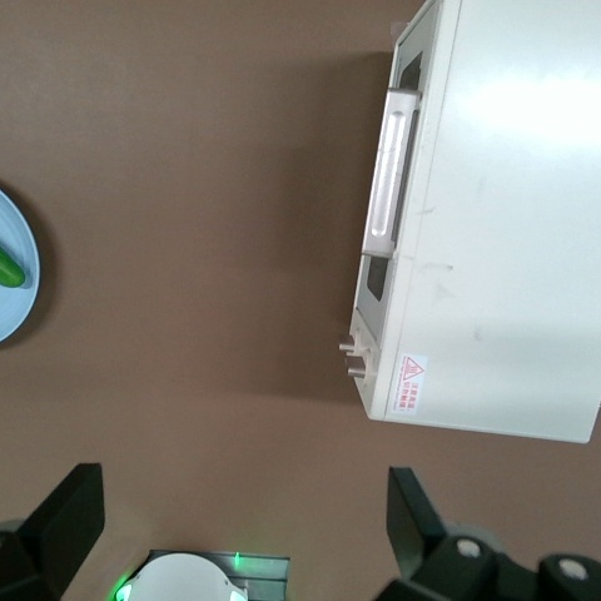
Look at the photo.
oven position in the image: (518, 213)
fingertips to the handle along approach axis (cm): 25
